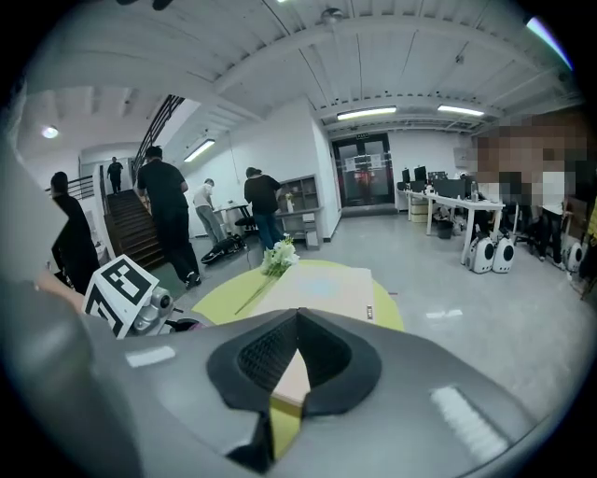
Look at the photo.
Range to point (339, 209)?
14.1 feet

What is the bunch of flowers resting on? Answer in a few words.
the round table

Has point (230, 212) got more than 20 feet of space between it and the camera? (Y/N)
N

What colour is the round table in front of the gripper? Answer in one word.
Yellow

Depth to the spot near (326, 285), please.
1.1 feet

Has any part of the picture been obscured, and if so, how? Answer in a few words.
Yes, pixelated at the right

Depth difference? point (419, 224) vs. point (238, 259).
2.4 feet

